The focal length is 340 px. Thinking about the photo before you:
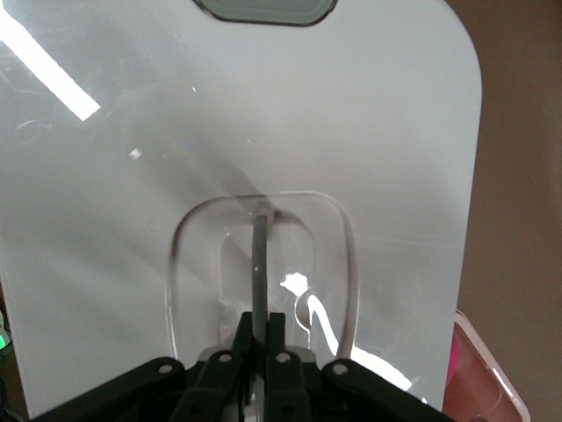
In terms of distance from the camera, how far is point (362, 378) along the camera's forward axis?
10.4 centimetres

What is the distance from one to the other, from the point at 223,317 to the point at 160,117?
0.106 meters

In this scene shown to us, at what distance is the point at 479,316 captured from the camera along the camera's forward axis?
1.985ft

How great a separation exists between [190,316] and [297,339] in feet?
0.200

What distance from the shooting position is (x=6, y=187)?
14.5 centimetres

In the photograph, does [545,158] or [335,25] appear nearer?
[335,25]

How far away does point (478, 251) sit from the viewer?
0.551 m

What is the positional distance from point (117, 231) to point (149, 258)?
20 mm

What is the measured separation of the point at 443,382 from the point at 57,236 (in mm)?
228

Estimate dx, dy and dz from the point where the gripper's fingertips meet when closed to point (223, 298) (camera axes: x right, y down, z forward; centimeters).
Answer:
(-2.1, -1.8, 1.5)

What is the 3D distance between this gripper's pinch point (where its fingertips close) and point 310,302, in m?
0.038

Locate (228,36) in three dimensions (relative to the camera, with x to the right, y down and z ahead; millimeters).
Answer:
(-23, -76, 144)

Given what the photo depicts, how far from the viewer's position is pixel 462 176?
6.73 inches

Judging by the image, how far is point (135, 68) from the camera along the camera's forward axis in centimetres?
14.2

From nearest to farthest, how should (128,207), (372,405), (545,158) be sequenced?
(372,405)
(128,207)
(545,158)

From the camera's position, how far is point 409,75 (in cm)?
16.0

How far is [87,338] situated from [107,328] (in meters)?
0.011

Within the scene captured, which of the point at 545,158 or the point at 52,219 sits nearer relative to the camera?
the point at 52,219

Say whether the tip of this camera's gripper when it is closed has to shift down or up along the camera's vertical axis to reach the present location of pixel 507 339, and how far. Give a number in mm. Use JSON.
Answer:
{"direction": "down", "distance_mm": 170}

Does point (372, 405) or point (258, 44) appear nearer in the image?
point (372, 405)

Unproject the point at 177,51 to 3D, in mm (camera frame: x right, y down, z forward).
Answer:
(-45, -69, 143)

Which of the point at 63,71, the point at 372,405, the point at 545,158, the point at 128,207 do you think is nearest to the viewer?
the point at 372,405

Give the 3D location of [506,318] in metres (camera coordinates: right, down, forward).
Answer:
(0.401, 0.187, 0.608)

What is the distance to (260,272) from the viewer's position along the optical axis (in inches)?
5.63

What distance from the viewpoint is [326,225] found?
0.587ft

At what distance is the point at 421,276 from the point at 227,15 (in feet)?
0.528

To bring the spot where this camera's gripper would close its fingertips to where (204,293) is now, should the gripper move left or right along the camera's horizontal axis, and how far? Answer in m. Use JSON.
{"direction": "left", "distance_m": 0.031}
